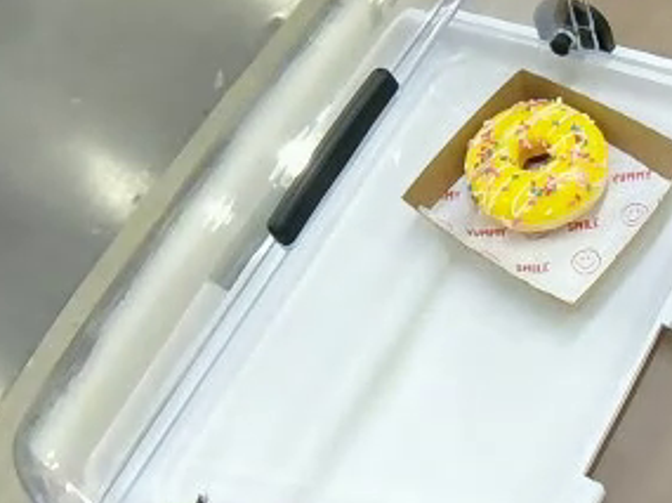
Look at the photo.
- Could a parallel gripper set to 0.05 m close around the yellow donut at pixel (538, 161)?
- no
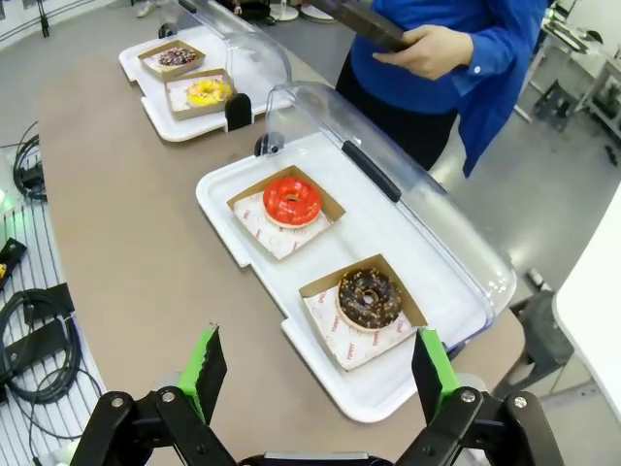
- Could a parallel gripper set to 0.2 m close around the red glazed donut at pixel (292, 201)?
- yes
